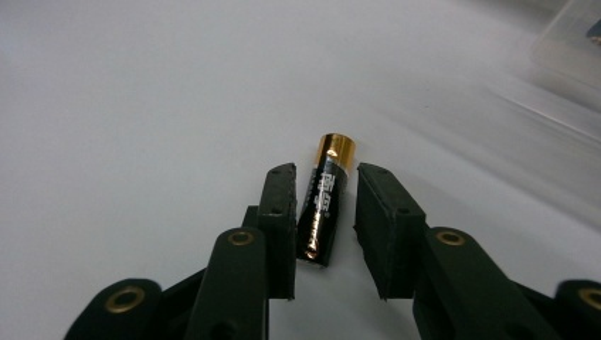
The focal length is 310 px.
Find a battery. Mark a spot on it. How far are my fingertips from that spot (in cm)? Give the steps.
Where the fingertips would meet: at (324, 187), depth ~ 11.2 cm
Battery: at (316, 228), depth ~ 10.9 cm
Forward = object depth - fingertip depth = 10.9 - 11.2 = -0.3 cm
Right of the fingertips ~ -0.3 cm
Down from the fingertips ~ 1.4 cm
Straight-line distance = sqrt(forward**2 + right**2 + down**2) = sqrt((-0.3)**2 + (-0.3)**2 + 1.4**2) = 1.5 cm
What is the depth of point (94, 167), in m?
0.14
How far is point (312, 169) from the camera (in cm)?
12.8
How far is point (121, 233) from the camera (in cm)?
12.5
